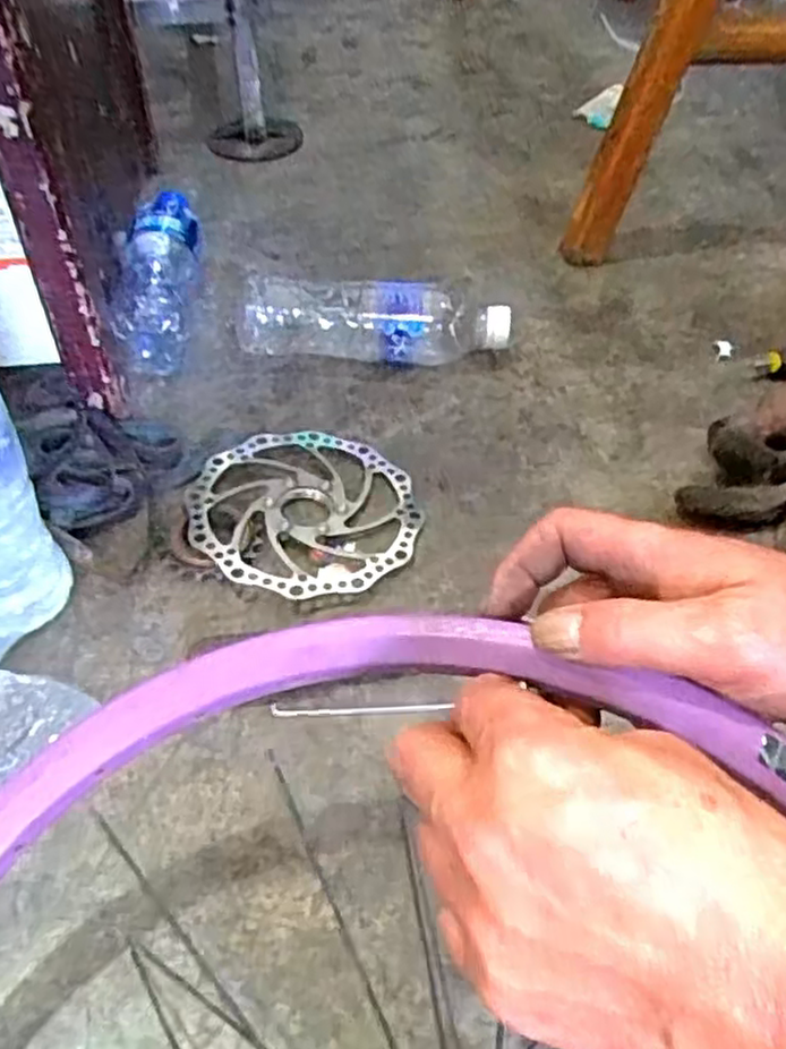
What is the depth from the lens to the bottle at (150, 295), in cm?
70.0
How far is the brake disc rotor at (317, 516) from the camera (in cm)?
55.6
